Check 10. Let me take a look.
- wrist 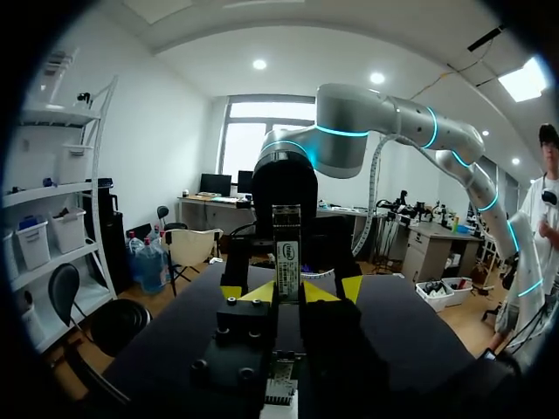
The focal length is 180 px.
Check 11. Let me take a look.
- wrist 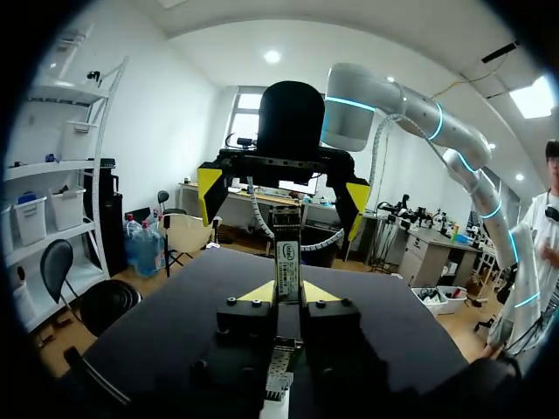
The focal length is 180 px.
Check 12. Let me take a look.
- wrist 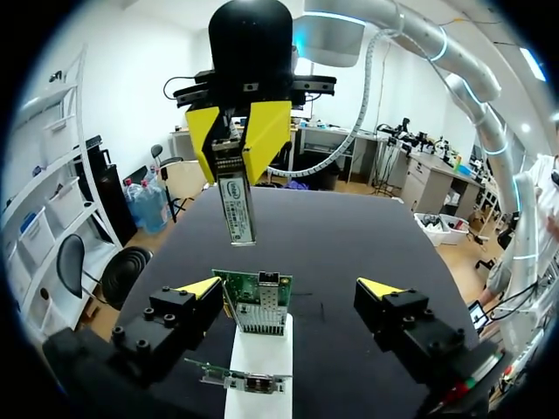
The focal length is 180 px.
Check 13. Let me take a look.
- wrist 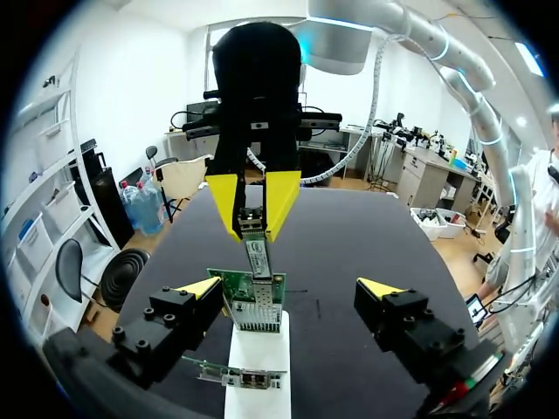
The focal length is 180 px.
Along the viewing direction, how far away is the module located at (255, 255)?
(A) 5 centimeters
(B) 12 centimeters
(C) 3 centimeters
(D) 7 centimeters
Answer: (B) 12 centimeters
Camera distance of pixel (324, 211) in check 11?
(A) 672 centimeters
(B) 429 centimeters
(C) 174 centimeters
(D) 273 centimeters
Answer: (D) 273 centimeters
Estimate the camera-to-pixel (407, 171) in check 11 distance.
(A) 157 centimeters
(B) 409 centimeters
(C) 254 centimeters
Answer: (C) 254 centimeters
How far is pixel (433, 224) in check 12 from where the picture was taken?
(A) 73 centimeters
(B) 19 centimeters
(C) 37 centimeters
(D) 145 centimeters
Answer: (D) 145 centimeters
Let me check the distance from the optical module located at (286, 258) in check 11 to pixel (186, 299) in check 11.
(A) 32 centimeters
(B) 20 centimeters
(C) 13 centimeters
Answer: (A) 32 centimeters
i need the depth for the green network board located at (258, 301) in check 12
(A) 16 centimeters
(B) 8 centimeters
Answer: (A) 16 centimeters
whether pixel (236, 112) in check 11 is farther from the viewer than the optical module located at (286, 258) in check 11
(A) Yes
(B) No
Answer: (A) Yes
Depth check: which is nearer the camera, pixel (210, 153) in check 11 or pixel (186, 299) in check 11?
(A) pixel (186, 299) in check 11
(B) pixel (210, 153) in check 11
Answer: (A) pixel (186, 299) in check 11
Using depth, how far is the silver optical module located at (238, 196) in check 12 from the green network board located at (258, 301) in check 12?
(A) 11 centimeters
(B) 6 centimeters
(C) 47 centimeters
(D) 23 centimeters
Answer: (A) 11 centimeters
